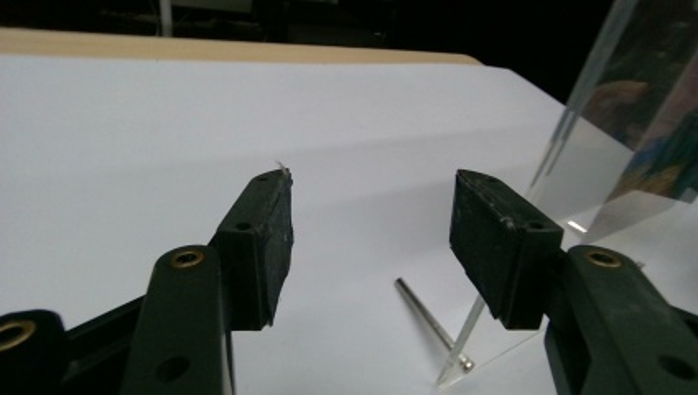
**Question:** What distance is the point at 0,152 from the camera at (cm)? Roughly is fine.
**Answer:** 24 cm.

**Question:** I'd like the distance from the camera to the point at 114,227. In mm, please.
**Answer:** 219 mm.

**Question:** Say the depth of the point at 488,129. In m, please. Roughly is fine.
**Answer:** 0.46 m.

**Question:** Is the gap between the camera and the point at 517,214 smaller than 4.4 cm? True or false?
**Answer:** False.

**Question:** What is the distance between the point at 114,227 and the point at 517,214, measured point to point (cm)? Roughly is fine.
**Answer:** 23 cm.

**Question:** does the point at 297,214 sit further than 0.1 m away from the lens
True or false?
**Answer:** True.

